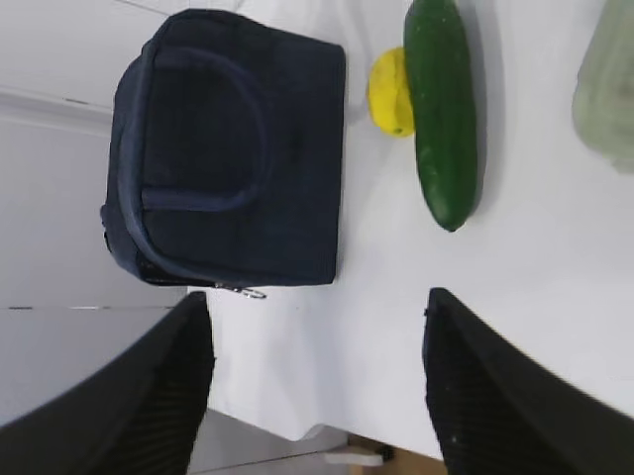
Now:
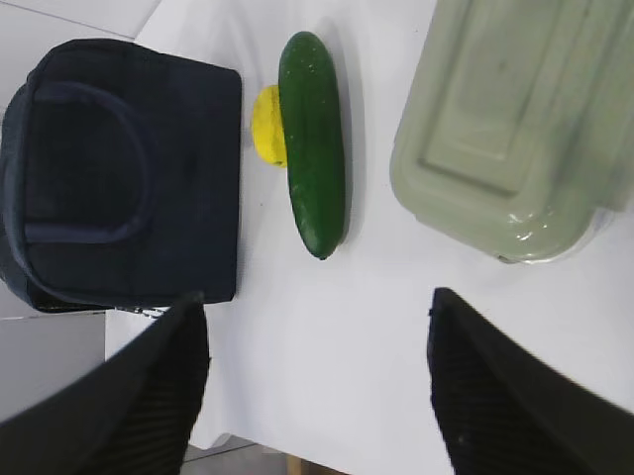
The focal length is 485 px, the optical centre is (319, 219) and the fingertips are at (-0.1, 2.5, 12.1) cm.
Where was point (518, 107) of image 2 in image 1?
out of view
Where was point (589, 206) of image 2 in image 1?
out of view
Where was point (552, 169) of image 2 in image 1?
out of view
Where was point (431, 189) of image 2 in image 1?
out of view
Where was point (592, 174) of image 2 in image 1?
out of view
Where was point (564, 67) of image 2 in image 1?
out of view
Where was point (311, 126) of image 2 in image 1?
[445, 83]
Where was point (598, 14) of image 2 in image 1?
out of view
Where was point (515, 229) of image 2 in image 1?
out of view
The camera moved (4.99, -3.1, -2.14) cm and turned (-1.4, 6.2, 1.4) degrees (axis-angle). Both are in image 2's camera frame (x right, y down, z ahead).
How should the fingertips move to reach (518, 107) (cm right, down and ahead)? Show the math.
Same point in image 1: out of view, so can't triangulate
Depth by eye: about 18.8 cm
Right of the camera = (x - centre x) * depth / focal length = (518 - 319) * 18.8 / 485 = 7.7 cm
Down from the camera = (y - centre y) * depth / focal length = (107 - 219) * 18.8 / 485 = -4.3 cm
Offset = (right, down, depth) - fingertips = (7.7, -4.3, 18.8) - (-0.1, 2.5, 12.1) = (7.8, -6.8, 6.7) cm
Is that point where the fingertips would close? no
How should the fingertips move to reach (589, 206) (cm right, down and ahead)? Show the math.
Same point in image 1: out of view, so can't triangulate
Depth by eye: about 17.1 cm
Right of the camera = (x - centre x) * depth / focal length = (589 - 319) * 17.1 / 485 = 9.5 cm
Down from the camera = (y - centre y) * depth / focal length = (206 - 219) * 17.1 / 485 = -0.5 cm
Offset = (right, down, depth) - fingertips = (9.5, -0.5, 17.1) - (-0.1, 2.5, 12.1) = (9.6, -3.0, 5.0) cm
Is that point where the fingertips would close? no
